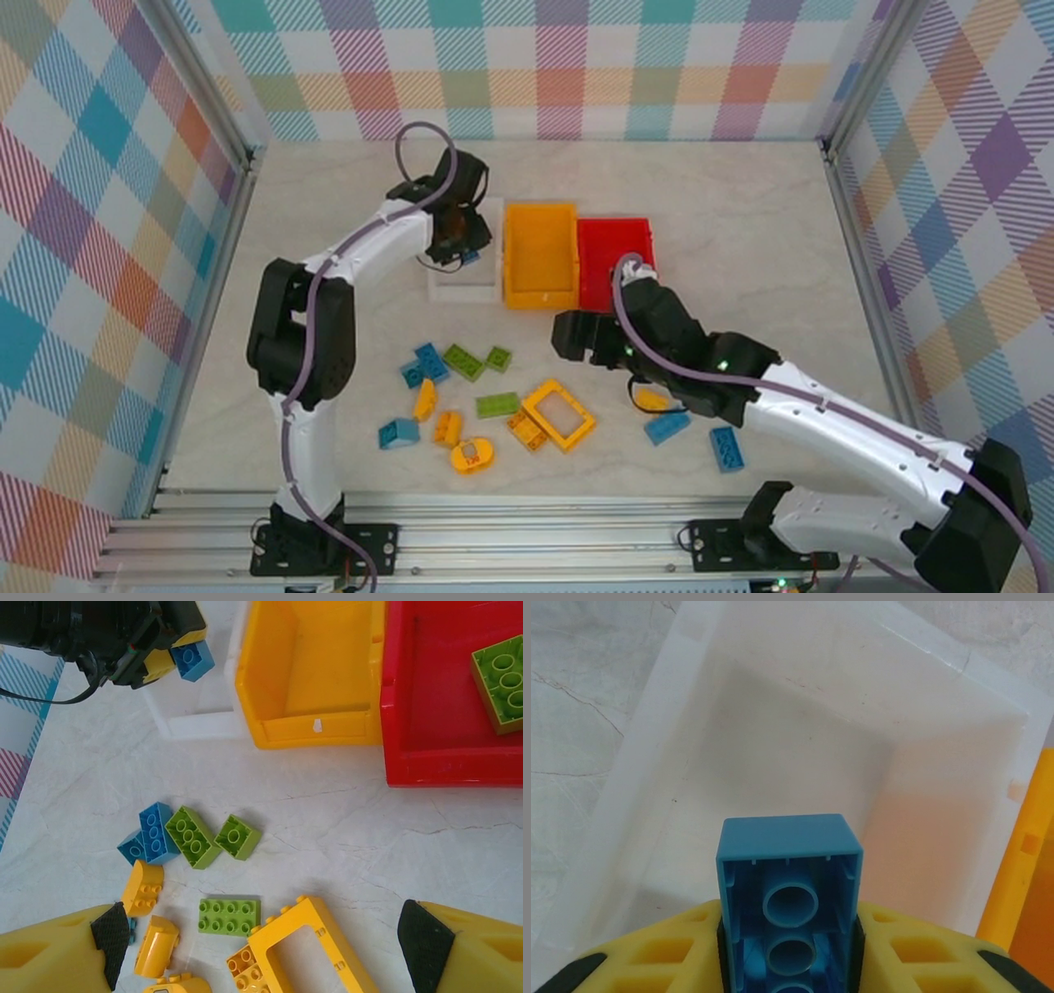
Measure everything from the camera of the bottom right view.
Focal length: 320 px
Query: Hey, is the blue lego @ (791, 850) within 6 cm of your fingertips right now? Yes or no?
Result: Yes.
